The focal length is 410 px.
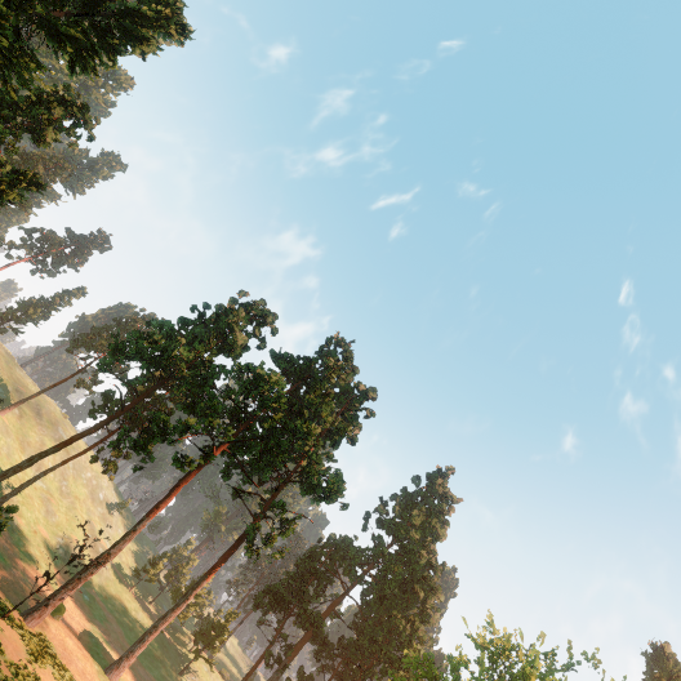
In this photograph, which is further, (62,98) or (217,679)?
(217,679)

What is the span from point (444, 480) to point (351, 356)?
89.4 feet

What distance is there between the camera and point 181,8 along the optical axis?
38.9 meters

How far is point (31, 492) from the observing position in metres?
52.4

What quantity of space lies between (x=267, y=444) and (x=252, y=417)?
3305 mm

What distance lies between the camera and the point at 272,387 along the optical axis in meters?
37.5

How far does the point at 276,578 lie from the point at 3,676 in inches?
2544

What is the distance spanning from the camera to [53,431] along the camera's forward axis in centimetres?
7009

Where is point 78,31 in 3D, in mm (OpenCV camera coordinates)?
(-19870, -23414, 33753)

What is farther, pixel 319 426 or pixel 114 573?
pixel 114 573

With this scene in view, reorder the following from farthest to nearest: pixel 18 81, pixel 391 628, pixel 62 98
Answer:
pixel 391 628 > pixel 62 98 > pixel 18 81

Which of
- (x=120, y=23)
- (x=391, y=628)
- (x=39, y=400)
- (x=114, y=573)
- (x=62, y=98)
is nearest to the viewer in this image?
(x=120, y=23)

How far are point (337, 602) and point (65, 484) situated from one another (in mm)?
43824

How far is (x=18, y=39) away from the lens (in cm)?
3132

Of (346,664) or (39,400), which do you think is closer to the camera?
(346,664)

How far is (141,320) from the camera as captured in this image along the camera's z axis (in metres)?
68.1

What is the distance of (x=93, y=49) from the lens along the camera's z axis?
34542mm

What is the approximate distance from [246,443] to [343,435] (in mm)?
11970

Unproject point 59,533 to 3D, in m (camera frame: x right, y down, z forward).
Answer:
(-33.83, 23.57, 51.48)

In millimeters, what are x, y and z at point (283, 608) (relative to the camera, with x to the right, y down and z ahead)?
(-6413, 30503, 46208)

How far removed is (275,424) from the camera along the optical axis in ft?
136

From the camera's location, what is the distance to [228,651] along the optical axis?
256ft

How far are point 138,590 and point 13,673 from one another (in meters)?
52.6
